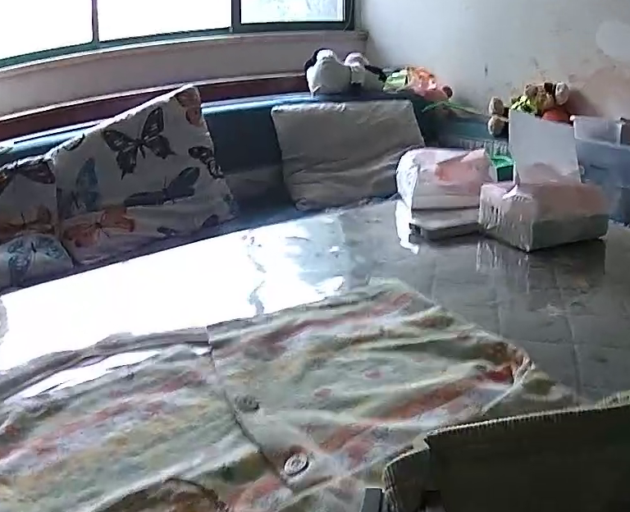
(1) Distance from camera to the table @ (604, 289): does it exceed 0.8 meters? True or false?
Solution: False
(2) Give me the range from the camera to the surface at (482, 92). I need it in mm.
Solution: 2521 millimeters
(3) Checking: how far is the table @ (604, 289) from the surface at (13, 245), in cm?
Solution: 167.9 centimeters
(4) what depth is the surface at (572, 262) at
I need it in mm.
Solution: 557 millimeters
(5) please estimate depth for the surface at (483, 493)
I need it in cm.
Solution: 15.0 centimeters
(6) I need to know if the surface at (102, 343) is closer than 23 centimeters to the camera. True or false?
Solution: False
